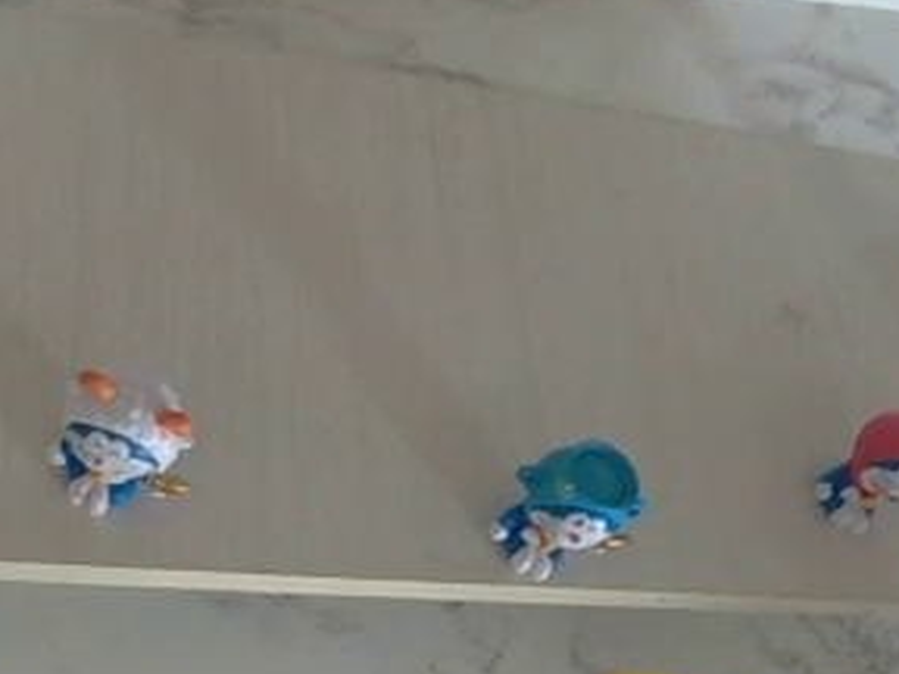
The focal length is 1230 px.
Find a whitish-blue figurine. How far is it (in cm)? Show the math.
Location: (585, 497)
Edge pixels: (497, 539), (639, 474)
Size in the image = sqrt((639 - 497)^2 + (539 - 474)^2) = 156 px
Actual size ≈ 4.7 cm
Distance = focal length * actual size / size in the image = 1230 * 4.7 / 156 = 37.1 cm
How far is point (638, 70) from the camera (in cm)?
60.0
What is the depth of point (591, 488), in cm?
34.1
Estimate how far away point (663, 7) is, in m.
0.63
